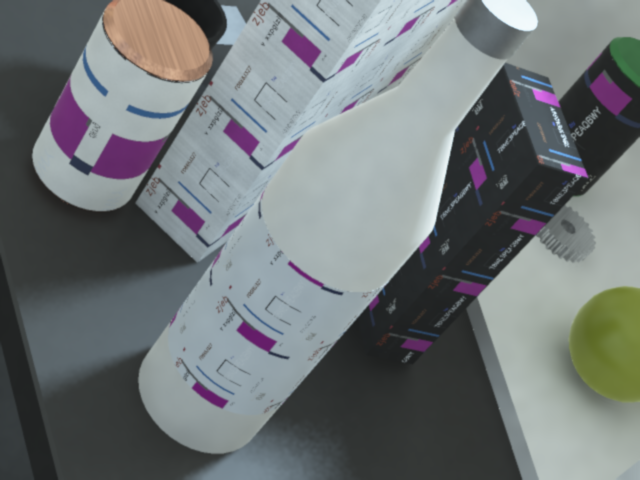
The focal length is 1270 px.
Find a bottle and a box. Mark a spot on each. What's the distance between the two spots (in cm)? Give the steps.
Bottle: pixel (322, 241), depth ≈ 58.0 cm
Box: pixel (479, 212), depth ≈ 72.8 cm
Gap in the image plane ≈ 9.2 cm
Depth gap = 72.8 − 58.0 = 14.8 cm
Straight-line distance = √(gap in the image plane² + depth gap²) = √(9.2² + 14.8²) = 17.4 cm
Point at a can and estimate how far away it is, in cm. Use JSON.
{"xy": [605, 108], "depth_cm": 96.0}
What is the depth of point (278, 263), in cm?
59.8
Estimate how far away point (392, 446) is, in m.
0.766
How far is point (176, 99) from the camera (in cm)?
70.5
